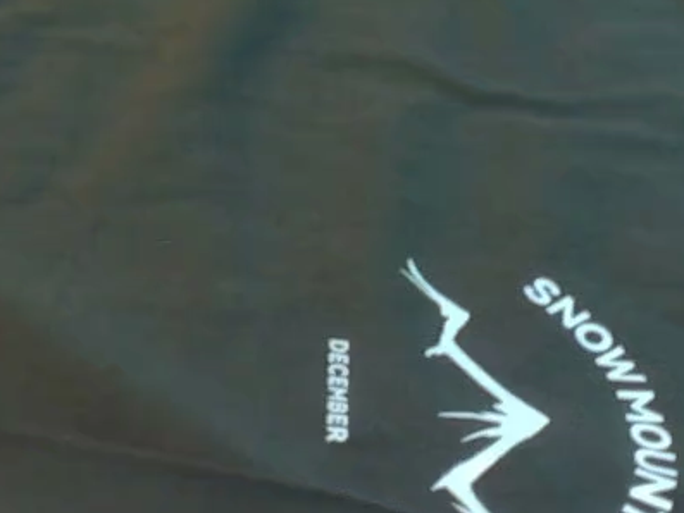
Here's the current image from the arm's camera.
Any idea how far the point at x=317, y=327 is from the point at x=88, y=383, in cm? around 5.1cm
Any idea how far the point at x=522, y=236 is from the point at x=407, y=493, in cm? around 9.0cm
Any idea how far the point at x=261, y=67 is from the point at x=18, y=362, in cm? around 12.7cm
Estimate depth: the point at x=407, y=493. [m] around 0.299m
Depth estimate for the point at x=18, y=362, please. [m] around 0.307m
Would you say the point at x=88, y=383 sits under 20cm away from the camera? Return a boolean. false
